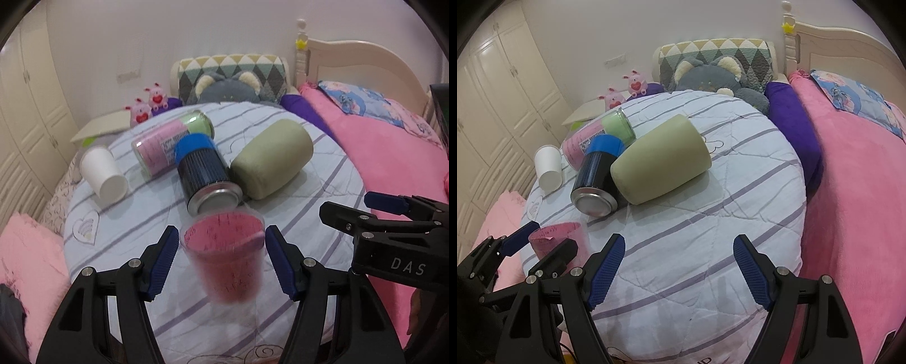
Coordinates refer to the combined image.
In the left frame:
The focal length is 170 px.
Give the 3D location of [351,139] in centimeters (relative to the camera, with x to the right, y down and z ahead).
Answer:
(53.7, -18.4, 54.4)

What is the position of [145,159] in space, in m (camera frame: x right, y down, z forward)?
(-0.109, -0.036, 0.232)

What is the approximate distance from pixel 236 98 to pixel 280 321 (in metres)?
0.906

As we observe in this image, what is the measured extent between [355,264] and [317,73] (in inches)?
51.15

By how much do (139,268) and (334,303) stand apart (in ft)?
0.603

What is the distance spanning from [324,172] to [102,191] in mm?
340

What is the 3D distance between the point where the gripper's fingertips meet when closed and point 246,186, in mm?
88

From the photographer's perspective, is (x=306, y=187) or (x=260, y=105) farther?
(x=260, y=105)

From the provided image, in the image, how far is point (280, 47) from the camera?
2.699 feet

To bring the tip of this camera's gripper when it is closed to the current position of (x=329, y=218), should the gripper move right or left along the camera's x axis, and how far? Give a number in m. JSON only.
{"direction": "right", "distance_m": 0.081}

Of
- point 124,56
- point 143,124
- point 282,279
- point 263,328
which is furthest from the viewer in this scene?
point 124,56

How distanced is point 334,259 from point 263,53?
47.62 inches

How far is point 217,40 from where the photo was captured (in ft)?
2.783

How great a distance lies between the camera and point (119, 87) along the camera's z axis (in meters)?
1.118

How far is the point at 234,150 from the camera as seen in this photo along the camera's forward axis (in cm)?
30.0

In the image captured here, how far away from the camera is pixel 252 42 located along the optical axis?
2.739 feet

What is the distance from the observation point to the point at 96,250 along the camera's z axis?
182 mm

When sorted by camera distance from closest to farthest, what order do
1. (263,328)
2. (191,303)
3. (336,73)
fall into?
(263,328) → (191,303) → (336,73)

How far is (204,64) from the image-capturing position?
878mm

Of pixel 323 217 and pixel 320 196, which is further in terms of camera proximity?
pixel 320 196

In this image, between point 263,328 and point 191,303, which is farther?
point 191,303

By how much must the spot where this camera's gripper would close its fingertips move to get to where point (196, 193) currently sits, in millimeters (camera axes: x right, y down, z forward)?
(-24, -25, 42)

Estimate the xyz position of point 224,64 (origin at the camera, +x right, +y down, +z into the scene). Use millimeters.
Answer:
(24, -714, 861)

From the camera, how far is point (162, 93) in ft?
2.702

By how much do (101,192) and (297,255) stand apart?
25.0 cm

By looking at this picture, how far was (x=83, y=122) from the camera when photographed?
4.506ft

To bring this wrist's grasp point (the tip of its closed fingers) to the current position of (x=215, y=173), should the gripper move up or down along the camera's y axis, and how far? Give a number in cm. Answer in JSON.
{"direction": "up", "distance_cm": 4.6}
